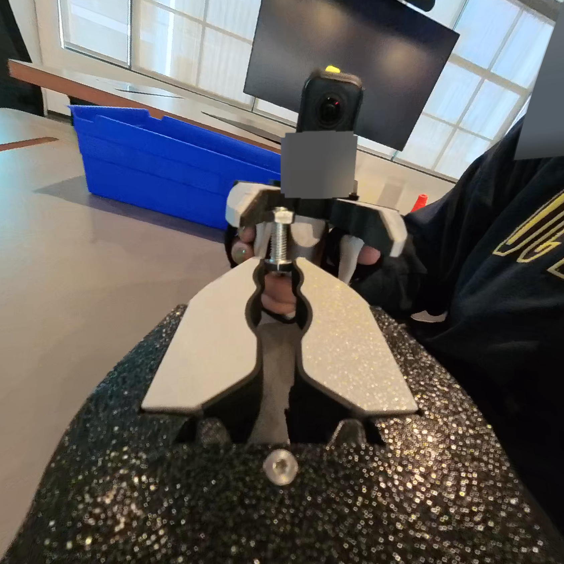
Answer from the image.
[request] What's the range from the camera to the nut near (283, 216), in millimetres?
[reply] 119 millimetres
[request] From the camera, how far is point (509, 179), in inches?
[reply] 10.7 inches
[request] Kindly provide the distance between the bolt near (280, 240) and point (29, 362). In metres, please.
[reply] 0.168 metres
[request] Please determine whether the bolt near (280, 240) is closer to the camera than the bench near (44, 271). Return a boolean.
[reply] True
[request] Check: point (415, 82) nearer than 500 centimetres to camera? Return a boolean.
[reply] True
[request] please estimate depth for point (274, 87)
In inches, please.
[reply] 93.6 inches
